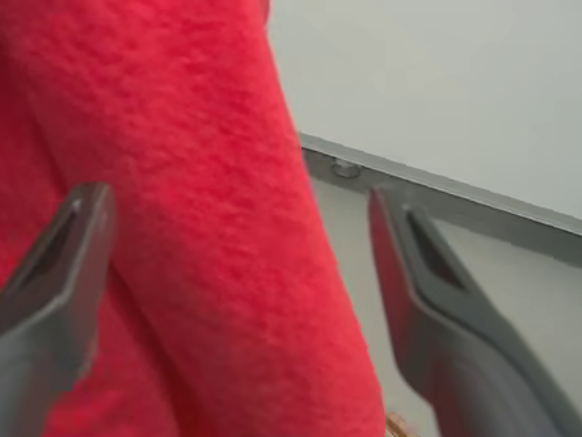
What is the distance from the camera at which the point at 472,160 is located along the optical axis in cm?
70.9

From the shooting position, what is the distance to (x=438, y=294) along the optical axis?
89mm

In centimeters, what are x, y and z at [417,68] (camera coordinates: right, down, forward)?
(12.9, -15.3, 66.4)

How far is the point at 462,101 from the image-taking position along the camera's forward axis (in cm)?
67.0

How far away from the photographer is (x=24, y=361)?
0.248ft

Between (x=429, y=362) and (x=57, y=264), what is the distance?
0.052 metres

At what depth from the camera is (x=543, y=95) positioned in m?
0.634

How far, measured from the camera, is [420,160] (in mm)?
734

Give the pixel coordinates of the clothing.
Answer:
(60, 7)

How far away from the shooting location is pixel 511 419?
7.4cm

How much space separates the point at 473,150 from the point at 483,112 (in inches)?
1.87

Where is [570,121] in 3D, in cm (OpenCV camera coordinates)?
(26.6, -9.4, 64.0)

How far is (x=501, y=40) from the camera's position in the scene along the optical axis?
613mm
